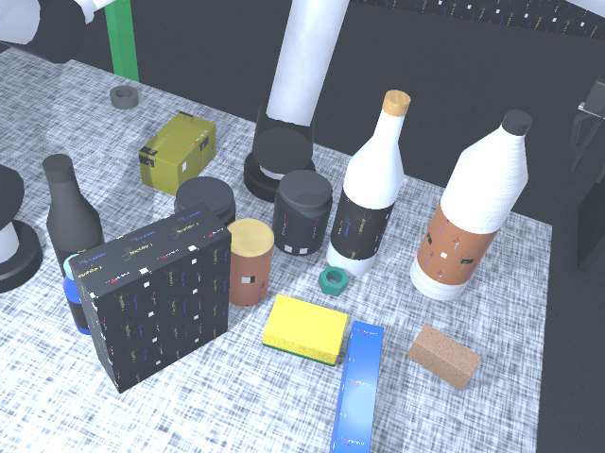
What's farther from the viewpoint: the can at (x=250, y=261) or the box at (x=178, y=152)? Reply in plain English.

The box is the more distant one.

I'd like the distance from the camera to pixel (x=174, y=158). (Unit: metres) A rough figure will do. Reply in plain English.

Approximately 0.85 meters.

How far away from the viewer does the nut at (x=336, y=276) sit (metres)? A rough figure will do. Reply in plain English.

0.82 meters.

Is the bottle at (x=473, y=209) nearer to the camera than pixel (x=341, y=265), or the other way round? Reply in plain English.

That would be the bottle at (x=473, y=209).

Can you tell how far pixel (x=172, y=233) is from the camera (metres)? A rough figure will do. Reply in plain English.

Pixel (x=172, y=233) sits about 0.58 meters away.

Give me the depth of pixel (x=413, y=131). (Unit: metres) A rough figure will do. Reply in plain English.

Approximately 2.53 meters.

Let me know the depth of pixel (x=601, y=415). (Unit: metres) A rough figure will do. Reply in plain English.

Maybe 1.66 meters.

